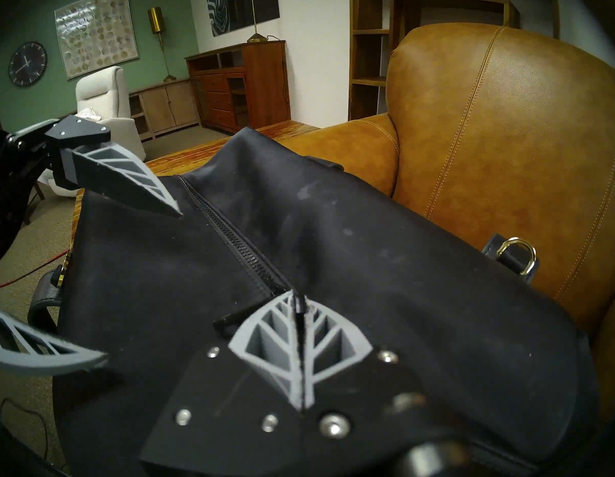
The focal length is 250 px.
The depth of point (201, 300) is 0.13 m.
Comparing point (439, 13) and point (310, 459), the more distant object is point (439, 13).
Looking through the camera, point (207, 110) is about 2.99 m away.
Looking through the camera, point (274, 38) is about 2.15 m away.
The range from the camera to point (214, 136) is 3.00 m.
